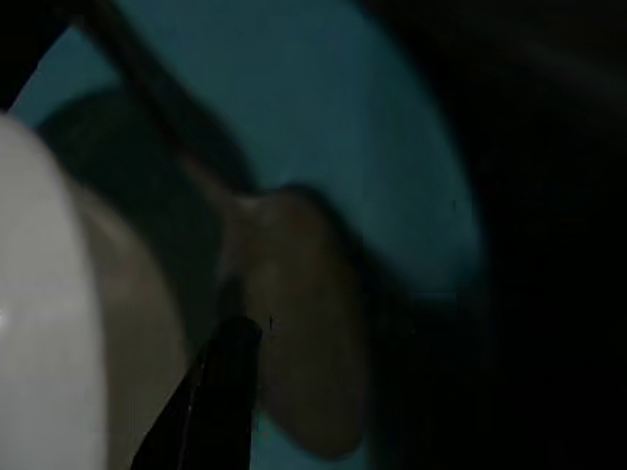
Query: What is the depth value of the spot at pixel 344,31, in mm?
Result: 124
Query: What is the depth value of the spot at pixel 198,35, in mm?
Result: 156
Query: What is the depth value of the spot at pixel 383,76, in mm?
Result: 118
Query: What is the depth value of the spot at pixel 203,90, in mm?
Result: 158
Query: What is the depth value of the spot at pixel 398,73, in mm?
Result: 116
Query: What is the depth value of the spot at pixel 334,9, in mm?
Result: 125
